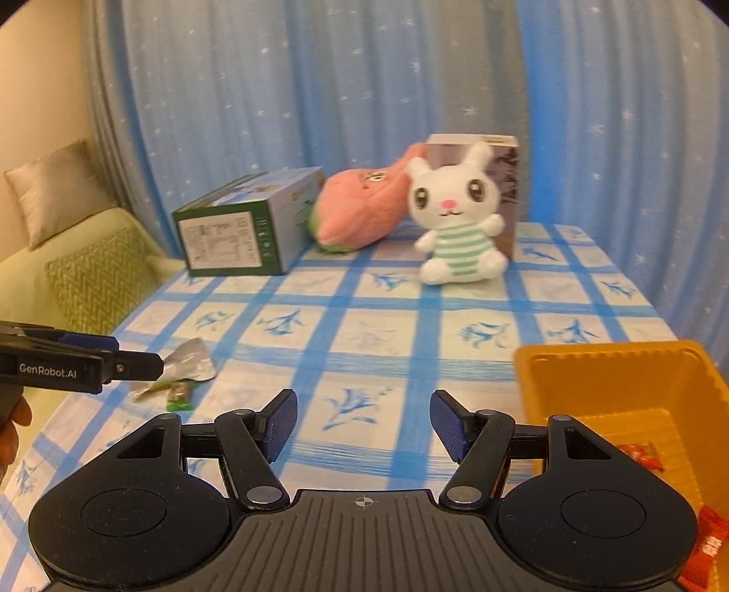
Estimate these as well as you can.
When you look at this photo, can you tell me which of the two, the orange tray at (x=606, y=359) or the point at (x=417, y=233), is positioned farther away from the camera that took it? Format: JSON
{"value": "point at (x=417, y=233)"}
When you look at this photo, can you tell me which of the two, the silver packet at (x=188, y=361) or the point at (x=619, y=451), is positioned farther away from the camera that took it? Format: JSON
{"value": "silver packet at (x=188, y=361)"}
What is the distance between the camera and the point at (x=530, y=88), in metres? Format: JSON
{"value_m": 0.500}
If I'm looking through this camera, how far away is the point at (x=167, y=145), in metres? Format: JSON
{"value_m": 0.984}
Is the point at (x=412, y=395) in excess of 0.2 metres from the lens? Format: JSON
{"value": true}
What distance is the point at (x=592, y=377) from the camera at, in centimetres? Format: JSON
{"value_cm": 23.8}
